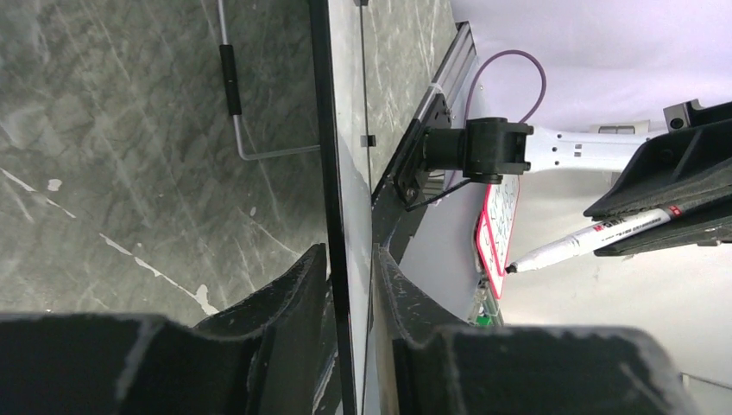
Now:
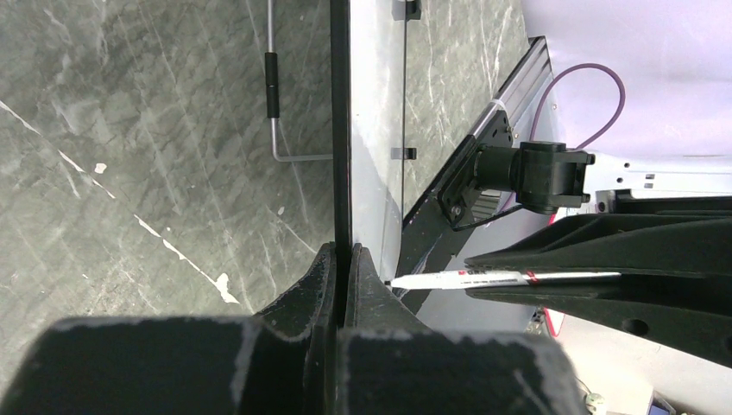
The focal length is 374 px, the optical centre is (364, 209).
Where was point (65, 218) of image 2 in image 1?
[18, 247]
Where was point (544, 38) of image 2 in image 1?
[468, 23]
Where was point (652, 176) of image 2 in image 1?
[579, 146]
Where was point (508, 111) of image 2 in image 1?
[445, 94]
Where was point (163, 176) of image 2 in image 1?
[128, 187]
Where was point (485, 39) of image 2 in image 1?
[420, 25]
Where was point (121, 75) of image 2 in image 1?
[67, 76]
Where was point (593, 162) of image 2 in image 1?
[532, 132]
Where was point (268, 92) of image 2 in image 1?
[226, 88]
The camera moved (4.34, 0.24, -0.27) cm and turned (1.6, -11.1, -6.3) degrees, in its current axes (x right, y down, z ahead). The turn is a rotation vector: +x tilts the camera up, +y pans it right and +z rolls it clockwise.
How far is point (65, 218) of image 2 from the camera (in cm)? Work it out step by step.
In image 1: (18, 247)
Lens distortion: small
Without the rotation = (18, 247) rotated by (-1.6, 11.1, 6.3) degrees = (131, 222)
Shift in x = 131 - 65 = 66 px
Pixels from centre = 131 - 364 = -233 px
Depth = (focal length · move right - pixels from centre · move ahead) / shift = (374 · 4.34 - (-233) · (-0.27)) / 66 = (1623.16 - 62.91) / 66 = 1560.25 / 66 = 23.6 cm
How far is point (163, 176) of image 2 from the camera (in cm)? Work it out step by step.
In image 1: (128, 187)
Lens distortion: small
Without the rotation = (128, 187) rotated by (-1.6, 11.1, 6.3) degrees = (222, 179)
Shift in x = 222 - 163 = 59 px
Pixels from centre = 222 - 364 = -142 px
Depth = (focal length · move right - pixels from centre · move ahead) / shift = (374 · 4.34 - (-142) · (-0.27)) / 59 = (1623.16 - 38.34) / 59 = 1584.82 / 59 = 26.9 cm
